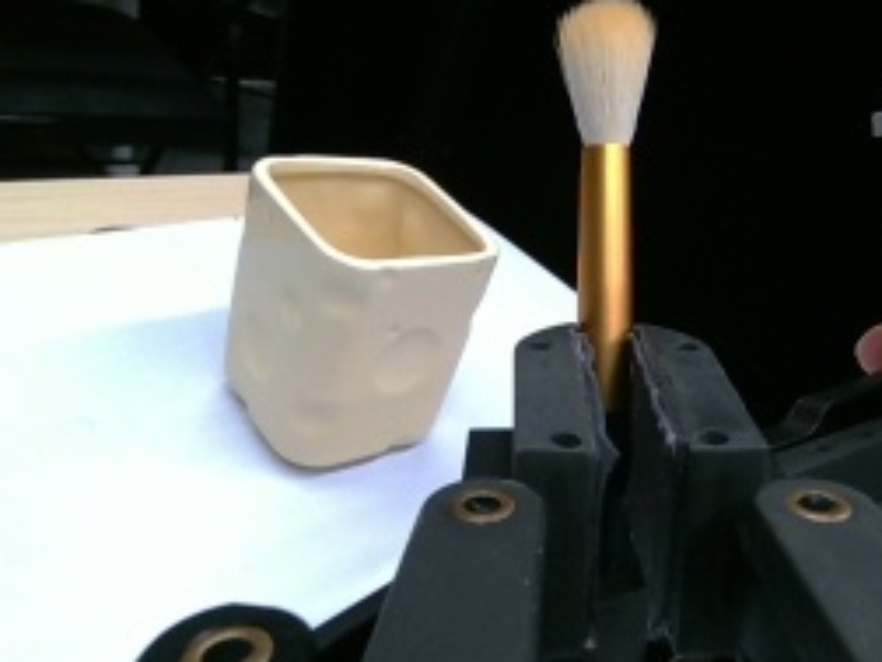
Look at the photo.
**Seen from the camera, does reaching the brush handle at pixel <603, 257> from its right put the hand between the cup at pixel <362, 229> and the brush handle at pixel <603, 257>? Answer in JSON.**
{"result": "no"}

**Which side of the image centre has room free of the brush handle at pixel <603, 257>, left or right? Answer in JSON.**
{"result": "left"}

